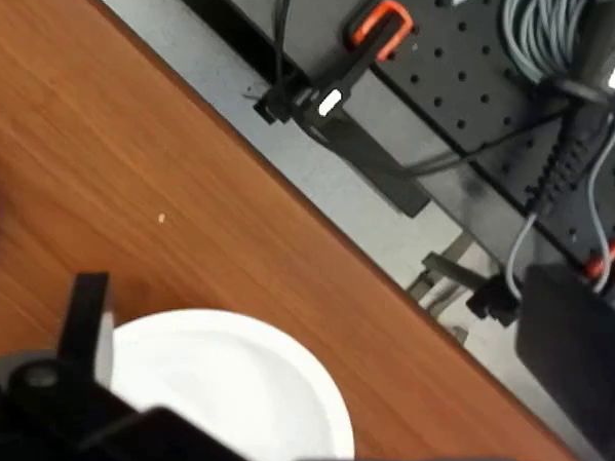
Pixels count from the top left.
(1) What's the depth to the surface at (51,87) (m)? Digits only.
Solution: 0.468
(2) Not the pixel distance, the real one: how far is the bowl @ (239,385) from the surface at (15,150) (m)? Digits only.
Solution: 0.219
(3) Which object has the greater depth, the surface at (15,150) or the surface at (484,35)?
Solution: surface at (484,35)
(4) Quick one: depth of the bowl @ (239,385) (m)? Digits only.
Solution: 0.518
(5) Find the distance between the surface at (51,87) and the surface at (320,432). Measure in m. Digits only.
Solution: 0.284
